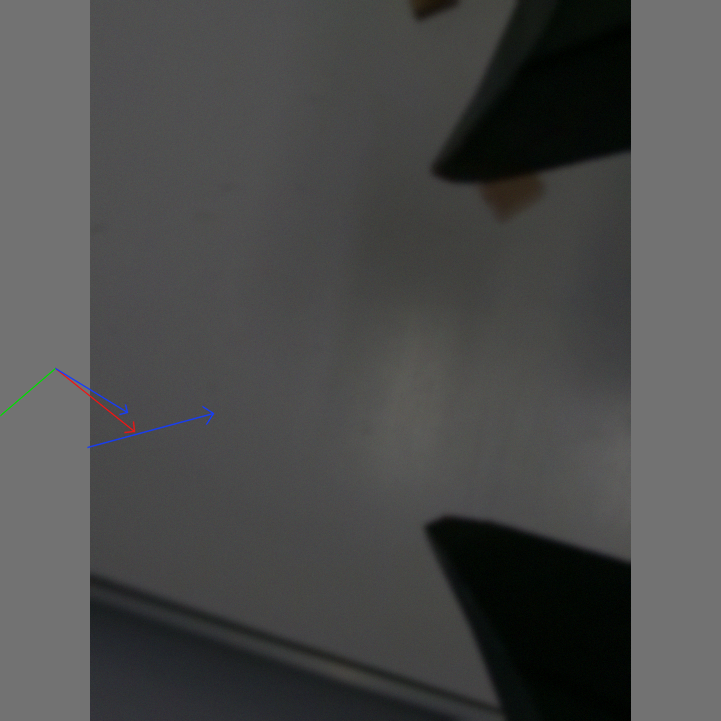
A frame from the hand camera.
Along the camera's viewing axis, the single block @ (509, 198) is 35 centimeters out.
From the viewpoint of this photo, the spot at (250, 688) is 43 centimeters away.
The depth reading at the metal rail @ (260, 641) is 42 centimeters.
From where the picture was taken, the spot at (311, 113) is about 40 centimeters away.
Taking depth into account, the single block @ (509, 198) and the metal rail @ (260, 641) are 35 centimeters apart.
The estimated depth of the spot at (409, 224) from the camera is 39 centimeters.
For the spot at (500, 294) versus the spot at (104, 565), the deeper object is the spot at (104, 565).
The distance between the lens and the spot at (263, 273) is 41 centimeters.
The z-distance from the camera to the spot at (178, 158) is 42 centimeters.
